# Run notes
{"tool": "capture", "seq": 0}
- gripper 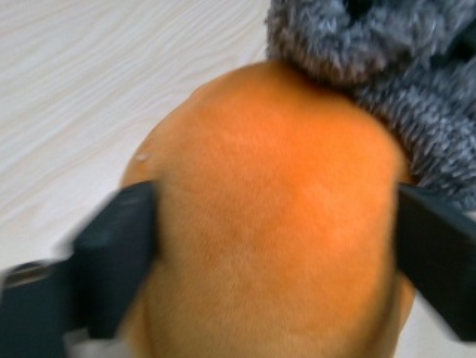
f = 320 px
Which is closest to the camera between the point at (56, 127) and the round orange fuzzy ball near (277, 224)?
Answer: The round orange fuzzy ball near (277, 224).
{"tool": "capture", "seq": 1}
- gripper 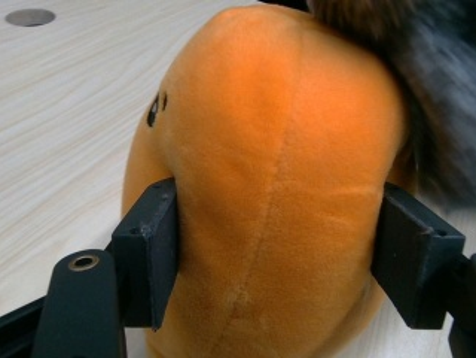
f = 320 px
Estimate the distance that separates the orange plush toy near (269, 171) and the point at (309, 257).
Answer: 2.2 centimetres.
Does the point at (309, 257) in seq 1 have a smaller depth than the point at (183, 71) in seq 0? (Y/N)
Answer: Y.
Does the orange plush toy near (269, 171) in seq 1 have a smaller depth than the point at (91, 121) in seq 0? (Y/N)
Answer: Y.
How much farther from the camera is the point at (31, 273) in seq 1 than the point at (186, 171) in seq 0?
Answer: 8.5 centimetres.
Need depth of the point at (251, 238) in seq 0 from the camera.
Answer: 7.7 centimetres.
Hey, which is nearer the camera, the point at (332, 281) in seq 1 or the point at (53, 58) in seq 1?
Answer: The point at (332, 281) in seq 1.
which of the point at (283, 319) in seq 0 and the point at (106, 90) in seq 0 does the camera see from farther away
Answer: The point at (106, 90) in seq 0.
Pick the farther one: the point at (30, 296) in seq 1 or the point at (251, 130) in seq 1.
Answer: The point at (30, 296) in seq 1.
